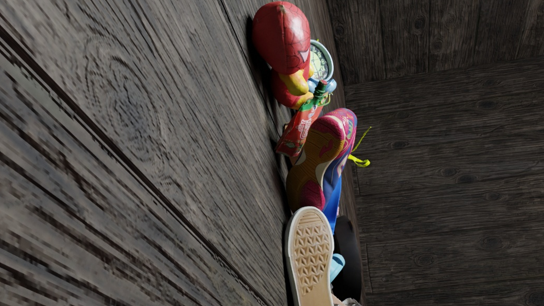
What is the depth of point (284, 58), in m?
0.789
